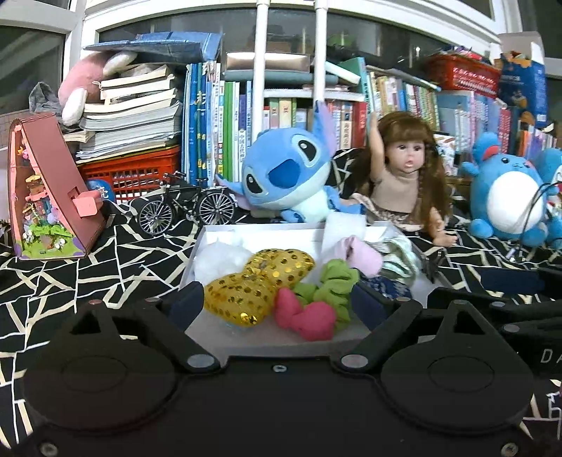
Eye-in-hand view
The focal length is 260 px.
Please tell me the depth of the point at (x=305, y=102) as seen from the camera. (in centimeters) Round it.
I'd say 48cm.

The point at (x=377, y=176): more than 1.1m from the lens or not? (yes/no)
no

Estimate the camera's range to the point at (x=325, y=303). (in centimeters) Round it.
I'd estimate 21cm.

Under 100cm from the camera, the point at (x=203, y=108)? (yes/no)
yes

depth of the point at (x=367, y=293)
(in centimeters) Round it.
I'd say 12cm.

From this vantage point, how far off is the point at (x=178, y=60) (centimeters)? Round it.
The depth is 38cm.

